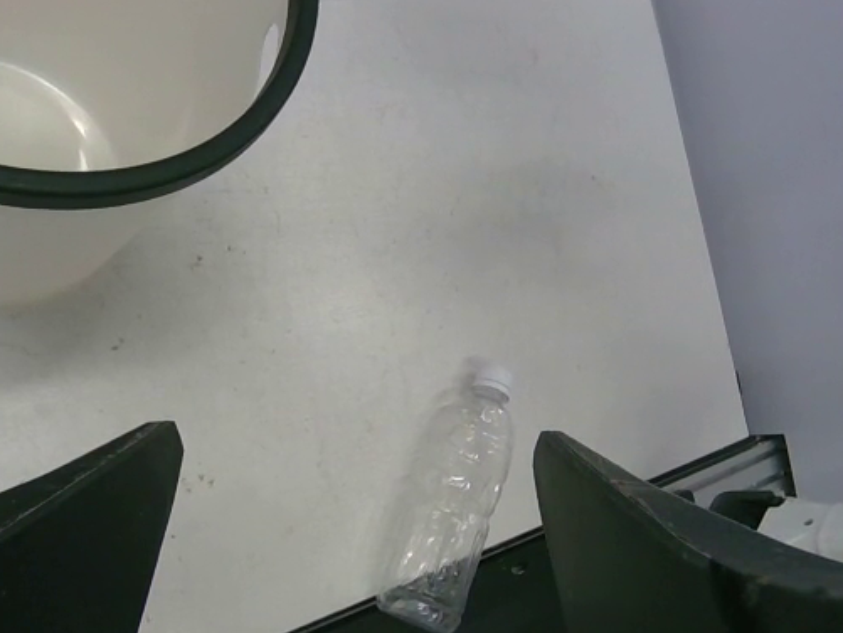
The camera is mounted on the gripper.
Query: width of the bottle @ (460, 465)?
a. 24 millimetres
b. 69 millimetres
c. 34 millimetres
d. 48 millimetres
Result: b. 69 millimetres
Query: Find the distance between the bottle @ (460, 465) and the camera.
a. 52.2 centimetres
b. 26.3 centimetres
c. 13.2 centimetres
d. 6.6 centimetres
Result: a. 52.2 centimetres
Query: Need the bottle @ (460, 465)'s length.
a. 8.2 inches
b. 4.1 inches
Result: a. 8.2 inches
